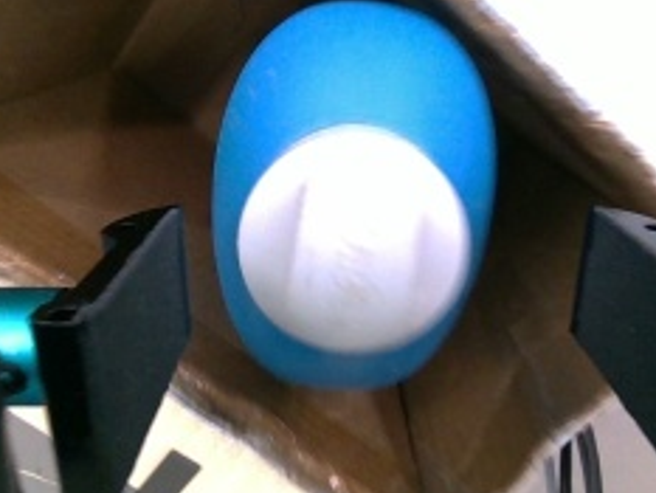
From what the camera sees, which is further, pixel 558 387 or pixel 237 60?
pixel 237 60

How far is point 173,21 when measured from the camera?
0.853 ft

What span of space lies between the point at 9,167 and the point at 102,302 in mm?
94

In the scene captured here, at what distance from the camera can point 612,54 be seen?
0.262 metres

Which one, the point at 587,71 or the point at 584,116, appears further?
the point at 587,71

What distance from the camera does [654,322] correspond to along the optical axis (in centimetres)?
8.5

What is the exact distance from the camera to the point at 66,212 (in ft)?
0.498

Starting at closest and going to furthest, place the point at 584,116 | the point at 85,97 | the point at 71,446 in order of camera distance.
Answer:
the point at 71,446 → the point at 584,116 → the point at 85,97

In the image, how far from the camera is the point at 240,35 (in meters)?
0.263

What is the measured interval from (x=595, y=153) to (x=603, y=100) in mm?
174

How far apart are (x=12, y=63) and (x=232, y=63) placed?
12.0 centimetres

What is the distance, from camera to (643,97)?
26.8cm

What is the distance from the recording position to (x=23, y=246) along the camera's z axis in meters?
0.130

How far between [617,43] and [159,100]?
0.201m

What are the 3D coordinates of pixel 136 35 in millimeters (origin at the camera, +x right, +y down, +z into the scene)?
(-82, -91, 260)

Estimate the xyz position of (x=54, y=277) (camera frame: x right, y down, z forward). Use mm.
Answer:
(-58, 7, 130)

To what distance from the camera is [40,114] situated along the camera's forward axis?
0.183 metres

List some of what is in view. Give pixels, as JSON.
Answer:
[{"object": "matt white disc", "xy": [356, 238]}]
